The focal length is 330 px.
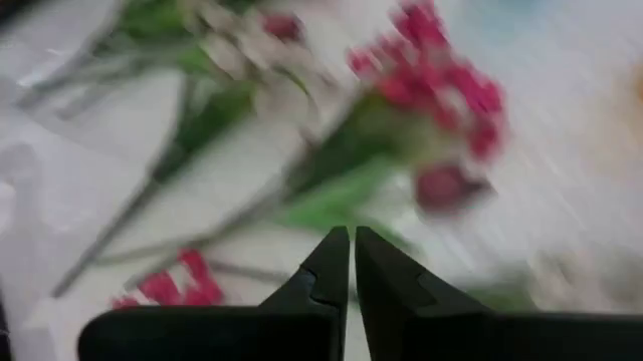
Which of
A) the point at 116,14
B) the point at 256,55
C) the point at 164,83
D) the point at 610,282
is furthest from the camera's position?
the point at 116,14

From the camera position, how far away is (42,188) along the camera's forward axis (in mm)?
338

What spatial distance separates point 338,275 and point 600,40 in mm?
312

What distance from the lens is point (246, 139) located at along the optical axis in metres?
0.299

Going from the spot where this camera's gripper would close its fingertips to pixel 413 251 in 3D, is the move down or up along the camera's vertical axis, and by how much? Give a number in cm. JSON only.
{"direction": "down", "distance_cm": 3.2}

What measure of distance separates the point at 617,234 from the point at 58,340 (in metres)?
0.438

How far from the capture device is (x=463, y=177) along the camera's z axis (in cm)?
22.0

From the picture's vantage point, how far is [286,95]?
0.996ft

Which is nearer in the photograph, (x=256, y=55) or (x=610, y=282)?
(x=610, y=282)

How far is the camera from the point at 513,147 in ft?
0.800

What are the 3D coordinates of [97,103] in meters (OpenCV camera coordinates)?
(-0.250, -0.087, 0.359)

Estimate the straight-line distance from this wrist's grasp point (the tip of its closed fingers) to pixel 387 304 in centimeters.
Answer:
3.8

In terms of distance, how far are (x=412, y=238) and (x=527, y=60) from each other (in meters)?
0.174

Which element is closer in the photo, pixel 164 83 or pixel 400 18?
pixel 400 18

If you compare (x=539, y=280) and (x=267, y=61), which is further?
(x=267, y=61)

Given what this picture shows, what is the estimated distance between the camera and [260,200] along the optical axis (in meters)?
0.276

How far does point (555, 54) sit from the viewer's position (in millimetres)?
259

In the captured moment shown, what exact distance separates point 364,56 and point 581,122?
0.560 ft

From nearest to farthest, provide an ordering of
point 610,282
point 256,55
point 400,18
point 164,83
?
point 610,282 → point 400,18 → point 256,55 → point 164,83

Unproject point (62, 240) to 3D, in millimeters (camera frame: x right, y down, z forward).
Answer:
(-251, 56, 311)

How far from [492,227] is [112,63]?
42.5cm

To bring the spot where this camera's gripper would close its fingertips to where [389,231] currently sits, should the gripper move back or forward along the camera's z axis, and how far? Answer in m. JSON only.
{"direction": "forward", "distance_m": 0.134}

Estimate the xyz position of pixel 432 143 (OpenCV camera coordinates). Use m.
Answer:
(0.081, -0.028, 0.241)

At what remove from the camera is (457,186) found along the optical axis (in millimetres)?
215

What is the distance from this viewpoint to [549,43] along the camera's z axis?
26.3 centimetres

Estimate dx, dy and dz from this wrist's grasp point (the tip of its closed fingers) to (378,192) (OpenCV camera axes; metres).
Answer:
(0.030, -0.011, 0.133)

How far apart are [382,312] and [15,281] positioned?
390 millimetres
